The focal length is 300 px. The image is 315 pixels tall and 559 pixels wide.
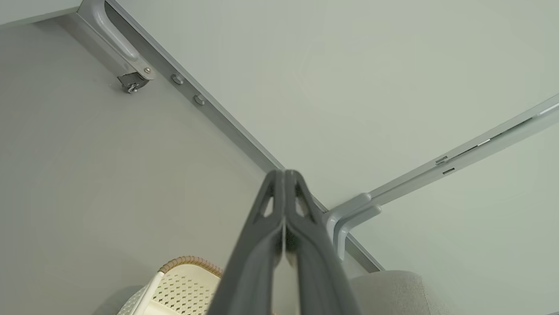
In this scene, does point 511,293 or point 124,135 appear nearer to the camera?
point 124,135

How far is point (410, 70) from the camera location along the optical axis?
747 mm

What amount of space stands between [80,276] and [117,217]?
0.408ft

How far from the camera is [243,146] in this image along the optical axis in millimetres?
975

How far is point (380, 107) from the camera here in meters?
0.814

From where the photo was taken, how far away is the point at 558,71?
70.0 cm

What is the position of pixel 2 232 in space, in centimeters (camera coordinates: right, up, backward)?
(-40.8, -11.0, -41.1)

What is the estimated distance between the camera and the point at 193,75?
0.831 meters

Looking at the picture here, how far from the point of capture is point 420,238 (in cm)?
106.8

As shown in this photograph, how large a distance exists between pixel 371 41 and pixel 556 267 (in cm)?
111.1

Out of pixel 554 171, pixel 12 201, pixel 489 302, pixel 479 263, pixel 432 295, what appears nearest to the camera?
pixel 12 201

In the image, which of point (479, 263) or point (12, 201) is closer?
point (12, 201)

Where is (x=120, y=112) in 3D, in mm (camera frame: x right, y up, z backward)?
(-371, 107, -682)

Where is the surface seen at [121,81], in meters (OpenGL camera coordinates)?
(-0.367, 0.178, -0.679)

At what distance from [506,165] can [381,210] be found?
0.386 m

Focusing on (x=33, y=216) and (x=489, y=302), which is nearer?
(x=33, y=216)

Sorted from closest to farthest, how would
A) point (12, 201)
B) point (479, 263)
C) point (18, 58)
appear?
1. point (12, 201)
2. point (18, 58)
3. point (479, 263)

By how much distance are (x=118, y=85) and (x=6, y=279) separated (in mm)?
479

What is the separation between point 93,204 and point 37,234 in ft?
0.336

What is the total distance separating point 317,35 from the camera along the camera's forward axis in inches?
28.70

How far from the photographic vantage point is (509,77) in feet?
2.378

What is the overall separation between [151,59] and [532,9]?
95.1 centimetres

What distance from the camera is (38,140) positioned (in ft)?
1.680
